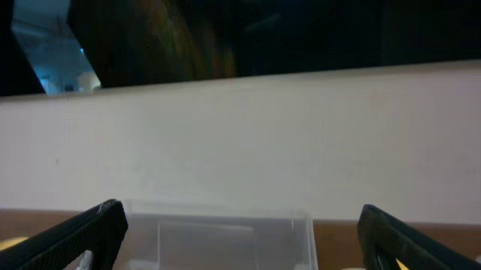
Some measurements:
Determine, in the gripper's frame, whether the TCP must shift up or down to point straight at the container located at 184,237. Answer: Down.
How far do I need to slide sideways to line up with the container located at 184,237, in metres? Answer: Left by 0.103 m.
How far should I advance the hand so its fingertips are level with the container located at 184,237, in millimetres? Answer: Approx. 263 mm.
